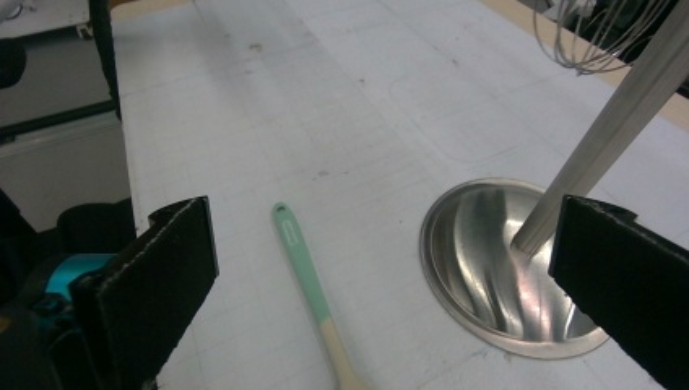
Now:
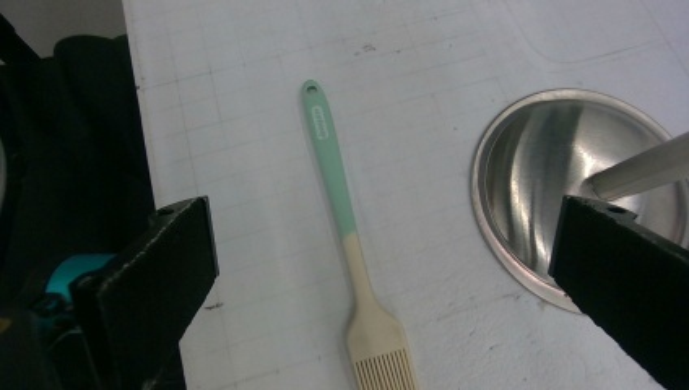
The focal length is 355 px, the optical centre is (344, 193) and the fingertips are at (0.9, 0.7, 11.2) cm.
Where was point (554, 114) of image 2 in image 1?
[481, 197]
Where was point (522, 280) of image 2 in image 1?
[486, 337]
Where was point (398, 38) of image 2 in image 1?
[345, 163]
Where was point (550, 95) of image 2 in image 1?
[469, 184]
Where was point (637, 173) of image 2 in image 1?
[538, 224]
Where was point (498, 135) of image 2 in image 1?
[435, 220]
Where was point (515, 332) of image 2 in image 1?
[491, 387]
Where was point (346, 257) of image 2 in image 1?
[324, 341]
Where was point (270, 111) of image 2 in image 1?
[248, 230]
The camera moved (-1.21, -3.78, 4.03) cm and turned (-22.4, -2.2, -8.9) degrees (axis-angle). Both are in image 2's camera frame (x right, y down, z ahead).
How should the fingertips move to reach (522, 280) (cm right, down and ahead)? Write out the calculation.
In image 1: (486, 337)
Lens distortion: small
Corrected for the turn = (486, 337) rotated by (22.4, 2.2, 8.9) degrees = (477, 212)
Disparity in y = 212 − 280 = -68 px
Pixels from centre = 212 − 193 = 19 px
Depth = (focal length × move down − pixels from centre × move ahead) ÷ disparity = (355 × (-3.78) − 19 × 4.03) ÷ (-68) = (-1341.9 − 76.57) ÷ (-68) = -1418.47 ÷ (-68) = 20.9 cm
Right of the camera = (x − centre x) × depth ÷ focal length = (522 − 344) × 20.9 ÷ 355 = 10.5 cm
Down from the camera = (y − centre y) × depth ÷ focal length = (280 − 193) × 20.9 ÷ 355 = 5.1 cm
Offset = (right, down, depth) − fingertips = (10.5, 5.1, 20.9) − (0.9, 0.7, 11.2) = (9.6, 4.4, 9.7) cm
Would the fingertips close on that exact spot? no
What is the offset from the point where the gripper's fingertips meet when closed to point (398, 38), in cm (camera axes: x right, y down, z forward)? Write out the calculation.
In image 1: (345, 163)
Lens distortion: small
Corrected for the turn = (345, 163) rotated by (22.4, 2.2, 8.9) degrees = (377, 13)
Disparity in y = 13 − 38 = -25 px
Pixels from centre = 13 − 193 = -180 px
Depth = (focal length × move down − pixels from centre × move ahead) ÷ disparity = (355 × (-3.78) − (-180) × 4.03) ÷ (-25) = (-1341.9 − (-725.4)) ÷ (-25) = -616.5 ÷ (-25) = 24.7 cm
Right of the camera ≈ 3.8 cm
Down from the camera ≈ -10.9 cm
Offset = (right, down, depth) − fingertips = (3.8, -10.9, 24.7) − (0.9, 0.7, 11.2) = (2.9, -11.6, 13.5) cm
Would the fingertips close on that exact spot? no
